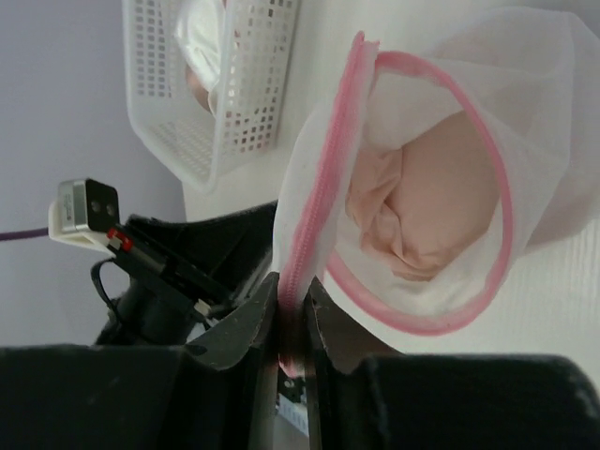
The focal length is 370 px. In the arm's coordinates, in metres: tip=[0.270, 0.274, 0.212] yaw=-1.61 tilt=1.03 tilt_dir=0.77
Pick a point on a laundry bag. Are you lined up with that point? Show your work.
Laundry bag: at (448, 161)
Spot straight below the gripper: (481, 220)
Error right in the picture ≈ -0.030 m
Error up in the picture ≈ 0.040 m
Picture right, in the arm's axes = (cos(yaw), sin(yaw)) = (cos(-1.61), sin(-1.61)) = (-0.039, -0.999)
Picture up, in the arm's axes = (-sin(yaw), cos(yaw)) = (0.999, -0.039)
Move = error right × picture right + error up × picture up = -0.030 × (-0.039, -0.999) + 0.040 × (0.999, -0.039) = (0.041, 0.028) m
Target = tip + move = (0.270, 0.274) + (0.041, 0.028) = (0.311, 0.302) m
Length of the move = √(0.041² + 0.028²) = 0.050 m
Lined up (within 0.02 m)? 0.050 ≥ 0.02, so no
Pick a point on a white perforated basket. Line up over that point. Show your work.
White perforated basket: at (201, 145)
Spot straight below the gripper: (481, 220)
Error right in the picture ≈ -0.350 m
Error up in the picture ≈ 0.044 m
Picture right, in the arm's axes = (cos(yaw), sin(yaw)) = (cos(-1.61), sin(-1.61)) = (-0.039, -0.999)
Picture up, in the arm's axes = (-sin(yaw), cos(yaw)) = (0.999, -0.039)
Move = error right × picture right + error up × picture up = -0.350 × (-0.039, -0.999) + 0.044 × (0.999, -0.039) = (0.058, 0.348) m
Target = tip + move = (0.270, 0.274) + (0.058, 0.348) = (0.328, 0.622) m
Length of the move = √(0.058² + 0.348²) = 0.353 m
Lined up before moving (within 0.02 m)? 0.353 ≥ 0.02, so no
